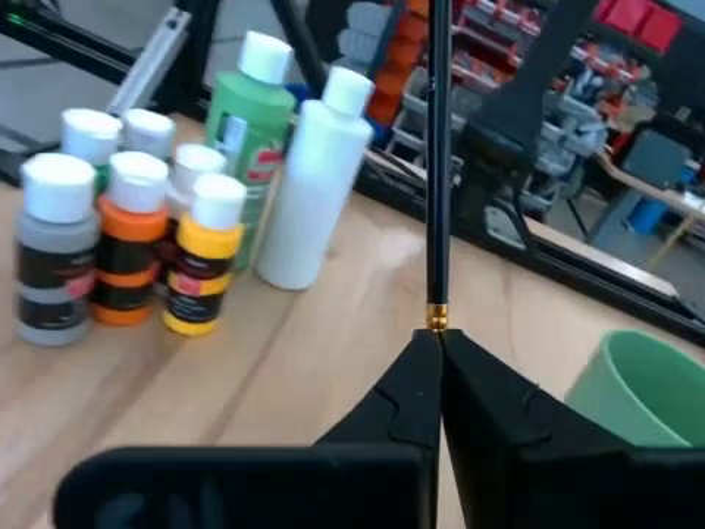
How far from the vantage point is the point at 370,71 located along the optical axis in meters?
2.268

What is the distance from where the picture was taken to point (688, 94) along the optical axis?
3.734 metres

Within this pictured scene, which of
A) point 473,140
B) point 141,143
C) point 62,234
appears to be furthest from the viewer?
point 473,140

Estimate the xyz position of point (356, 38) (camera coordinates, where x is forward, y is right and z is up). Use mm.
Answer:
(2248, 21, 1055)

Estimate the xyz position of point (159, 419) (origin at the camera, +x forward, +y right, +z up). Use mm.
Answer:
(253, -99, -80)

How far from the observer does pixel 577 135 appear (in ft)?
6.059

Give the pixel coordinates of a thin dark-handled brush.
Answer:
[435, 162]

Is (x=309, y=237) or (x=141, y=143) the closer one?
(x=141, y=143)

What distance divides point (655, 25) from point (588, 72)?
27.5 centimetres

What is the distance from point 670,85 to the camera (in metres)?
3.753

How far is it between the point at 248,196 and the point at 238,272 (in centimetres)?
7.0

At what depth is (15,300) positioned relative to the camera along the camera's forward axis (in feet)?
0.838

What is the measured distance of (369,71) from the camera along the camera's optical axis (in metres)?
2.269

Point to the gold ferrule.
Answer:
[435, 318]

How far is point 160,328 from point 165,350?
0.018 metres

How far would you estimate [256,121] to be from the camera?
299 mm

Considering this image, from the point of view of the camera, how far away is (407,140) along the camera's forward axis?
2129mm

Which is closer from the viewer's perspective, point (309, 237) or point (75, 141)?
point (75, 141)

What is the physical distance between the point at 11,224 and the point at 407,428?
356 millimetres
